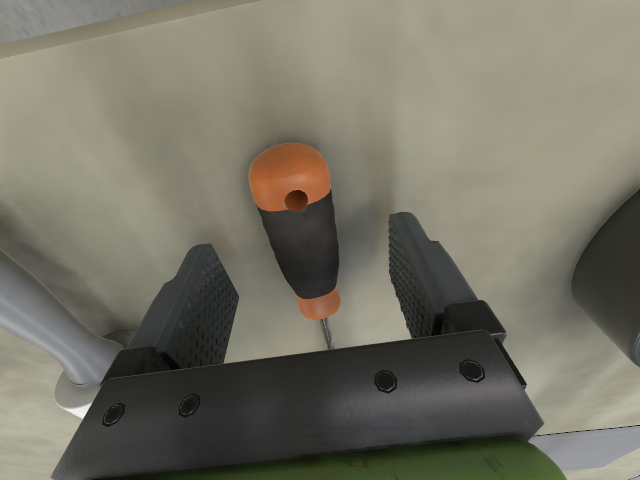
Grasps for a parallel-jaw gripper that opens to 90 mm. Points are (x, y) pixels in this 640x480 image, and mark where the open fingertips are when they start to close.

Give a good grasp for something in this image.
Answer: [[259, 243], [357, 228]]

